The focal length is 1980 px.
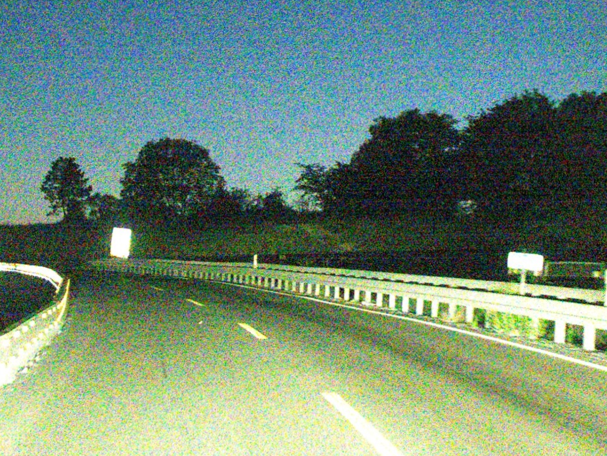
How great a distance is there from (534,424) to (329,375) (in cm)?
588

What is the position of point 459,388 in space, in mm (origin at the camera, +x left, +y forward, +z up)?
(-1623, 20669, -1657)

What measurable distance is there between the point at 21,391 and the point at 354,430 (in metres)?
4.86

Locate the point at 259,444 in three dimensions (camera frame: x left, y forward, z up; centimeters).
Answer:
(32, 1470, -160)

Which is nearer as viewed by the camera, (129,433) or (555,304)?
(129,433)

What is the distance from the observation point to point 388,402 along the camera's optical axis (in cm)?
1863

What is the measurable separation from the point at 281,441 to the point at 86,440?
1.48m

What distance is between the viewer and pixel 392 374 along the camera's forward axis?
74.5 feet

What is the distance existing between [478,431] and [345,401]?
9.72 feet

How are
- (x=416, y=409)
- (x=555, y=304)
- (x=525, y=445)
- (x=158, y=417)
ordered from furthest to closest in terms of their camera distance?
(x=555, y=304) > (x=416, y=409) > (x=158, y=417) > (x=525, y=445)

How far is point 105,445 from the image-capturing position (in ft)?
47.5

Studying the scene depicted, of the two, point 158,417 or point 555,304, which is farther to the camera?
point 555,304

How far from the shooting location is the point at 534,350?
2789cm

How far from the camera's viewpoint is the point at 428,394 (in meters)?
19.7

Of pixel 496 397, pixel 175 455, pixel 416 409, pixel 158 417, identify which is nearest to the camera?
pixel 175 455

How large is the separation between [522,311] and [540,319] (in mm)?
640

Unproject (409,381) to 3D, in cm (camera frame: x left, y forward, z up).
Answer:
(-114, 2137, -164)

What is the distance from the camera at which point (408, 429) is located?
52.9 feet

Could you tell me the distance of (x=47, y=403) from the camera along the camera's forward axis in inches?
709

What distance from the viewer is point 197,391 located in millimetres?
19635

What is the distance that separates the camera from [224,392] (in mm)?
19652

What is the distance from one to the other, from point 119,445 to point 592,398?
21.6 feet

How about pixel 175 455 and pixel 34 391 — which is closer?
pixel 175 455
